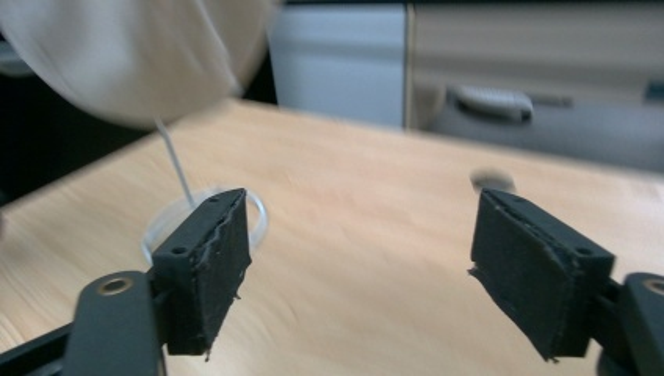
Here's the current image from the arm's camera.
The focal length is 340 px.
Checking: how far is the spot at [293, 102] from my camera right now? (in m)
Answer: 1.73 m.
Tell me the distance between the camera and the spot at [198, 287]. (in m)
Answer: 0.07 m.
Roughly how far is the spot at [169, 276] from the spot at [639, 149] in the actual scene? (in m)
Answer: 2.02 m.
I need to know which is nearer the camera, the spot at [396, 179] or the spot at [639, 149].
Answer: The spot at [396, 179].
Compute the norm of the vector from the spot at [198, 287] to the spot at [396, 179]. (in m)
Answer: 0.39 m.
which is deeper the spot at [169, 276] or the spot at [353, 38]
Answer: The spot at [353, 38].
